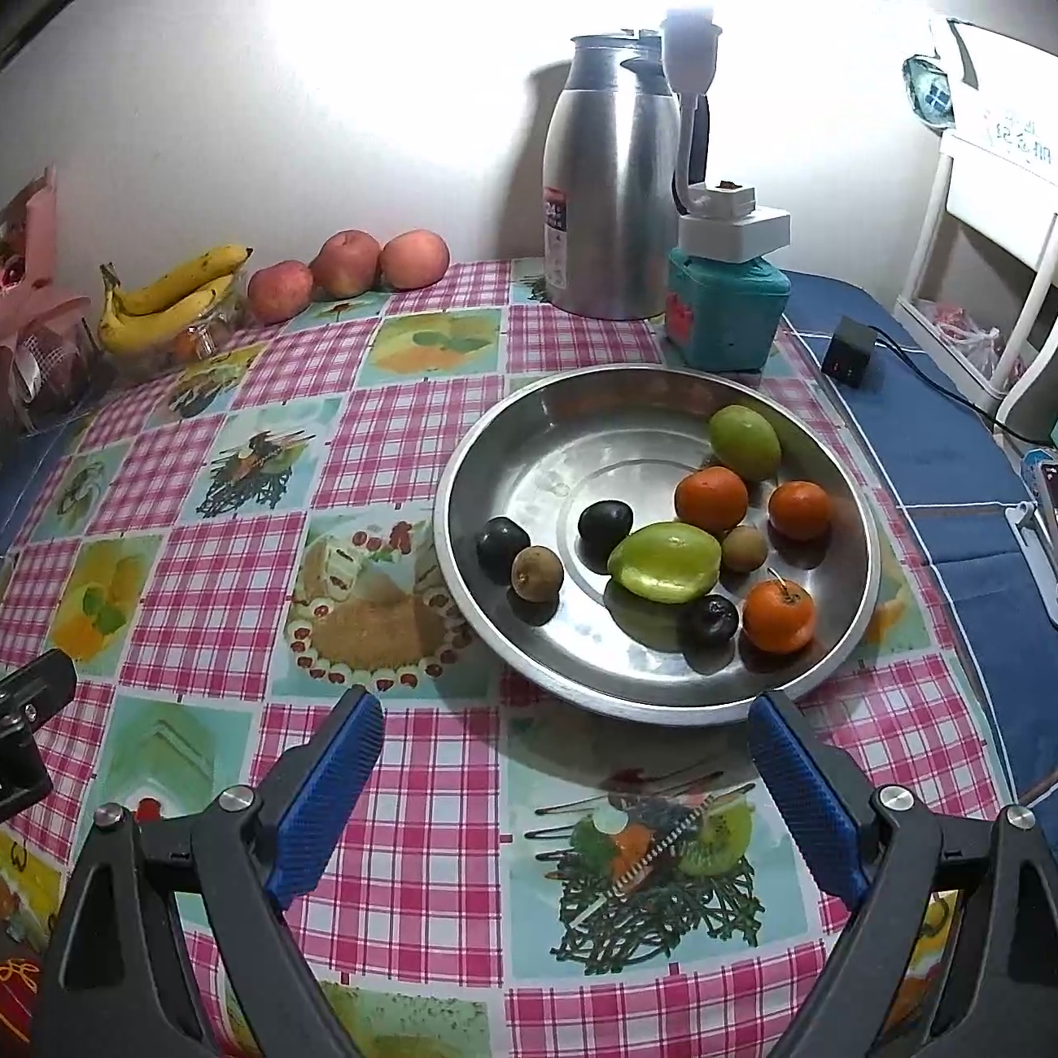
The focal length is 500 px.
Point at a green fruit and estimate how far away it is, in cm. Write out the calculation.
Location: (666, 560)
Edge pixels: (609, 555), (719, 569)
Span in pixels = sqrt((719 - 609)^2 + (569 - 555)^2) = 111 px
True span ≈ 5.1 cm
Depth = focal length * true span / span in pixels = 500 * 5.1 / 111 = 23.0 cm
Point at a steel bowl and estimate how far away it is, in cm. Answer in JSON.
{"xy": [579, 439], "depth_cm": 30.8}
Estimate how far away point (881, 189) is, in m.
0.397
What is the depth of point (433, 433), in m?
0.316
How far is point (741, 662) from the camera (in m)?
0.222
